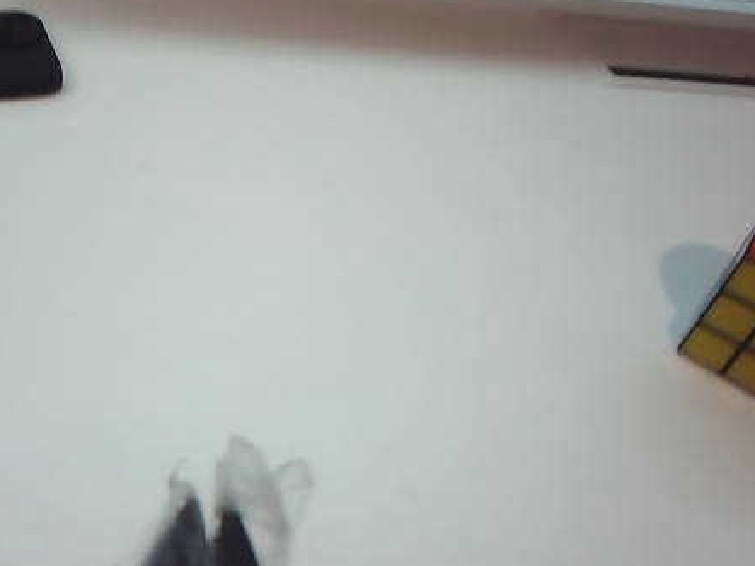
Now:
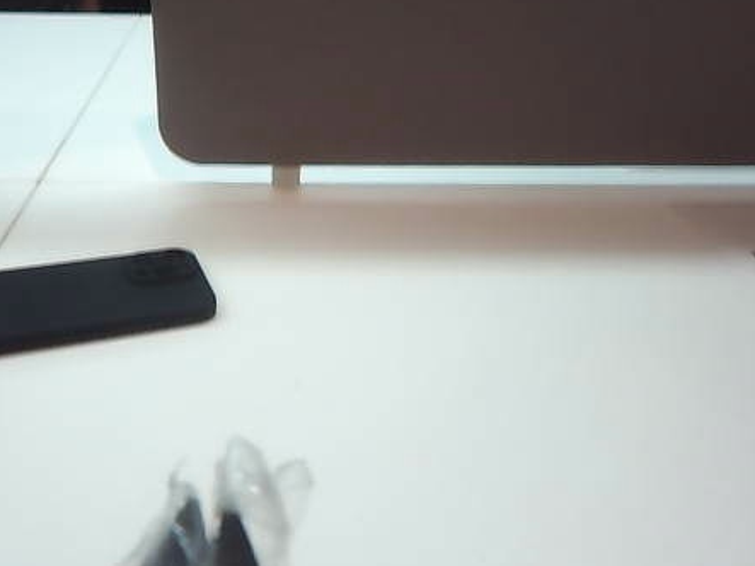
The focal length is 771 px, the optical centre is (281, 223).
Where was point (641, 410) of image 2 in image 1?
[470, 201]
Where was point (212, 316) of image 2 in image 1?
[58, 87]
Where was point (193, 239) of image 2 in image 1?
[40, 3]
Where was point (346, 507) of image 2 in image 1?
[181, 278]
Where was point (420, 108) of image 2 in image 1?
out of view
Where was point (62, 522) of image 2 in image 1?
out of view
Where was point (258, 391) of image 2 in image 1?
[102, 166]
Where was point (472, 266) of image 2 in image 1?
[336, 58]
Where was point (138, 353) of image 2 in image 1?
out of view
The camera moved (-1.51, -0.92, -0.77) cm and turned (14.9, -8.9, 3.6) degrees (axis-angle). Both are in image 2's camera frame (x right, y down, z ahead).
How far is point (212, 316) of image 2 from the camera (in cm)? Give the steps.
In image 1: (58, 87)
Lens distortion: small
With the camera's turn undone = (58, 87) rotated by (-14.9, 8.9, -3.6) degrees = (184, 300)
Shift in x = 184 - 212 = -28 px
Pixels from centre = 184 - 281 = -97 px
Depth = (focal length * move right - pixels from centre * move ahead) / shift = (771 * (-1.51) - (-97) * (-0.77)) / (-28) = (-1164.21 - 74.69) / (-28) = -1238.9 / (-28) = 44.2 cm
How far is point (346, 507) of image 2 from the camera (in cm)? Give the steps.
In image 1: (181, 278)
Lens distortion: small
With the camera's turn undone = (181, 278) rotated by (-14.9, 8.9, -3.6) degrees = (310, 490)
Shift in x = 310 - 346 = -36 px
Pixels from centre = 310 - 281 = 29 px
Depth = (focal length * move right - pixels from centre * move ahead) / shift = (771 * (-1.51) - 29 * (-0.77)) / (-36) = (-1164.21 - (-22.33)) / (-36) = -1141.88 / (-36) = 31.7 cm
